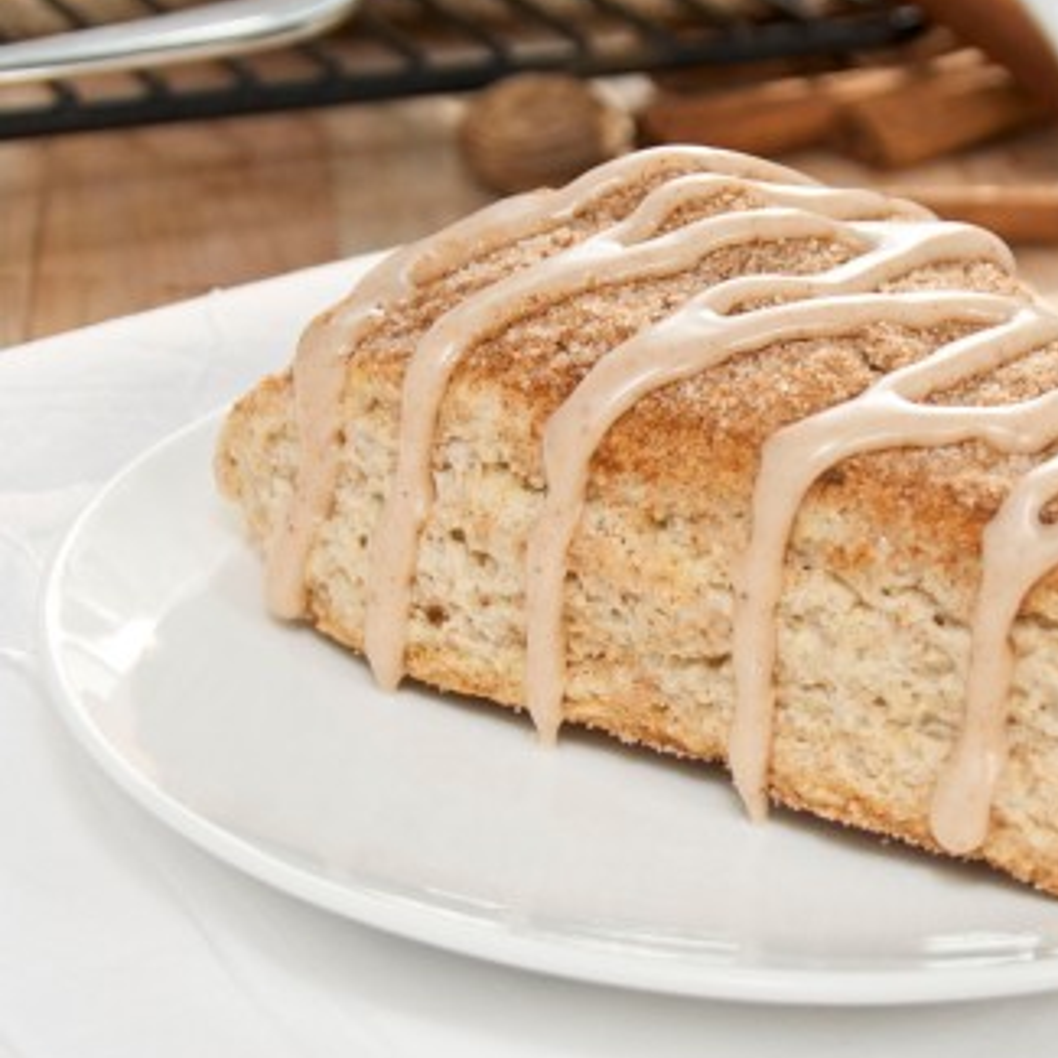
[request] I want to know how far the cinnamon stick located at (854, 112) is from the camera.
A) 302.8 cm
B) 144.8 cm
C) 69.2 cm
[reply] C
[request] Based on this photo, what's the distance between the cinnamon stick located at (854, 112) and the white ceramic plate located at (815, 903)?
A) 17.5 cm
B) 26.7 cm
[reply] B
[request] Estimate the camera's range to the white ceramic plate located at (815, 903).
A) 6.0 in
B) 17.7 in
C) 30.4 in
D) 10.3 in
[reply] B
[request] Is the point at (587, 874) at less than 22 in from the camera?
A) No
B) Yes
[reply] B
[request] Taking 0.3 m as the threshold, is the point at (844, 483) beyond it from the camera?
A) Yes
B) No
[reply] A
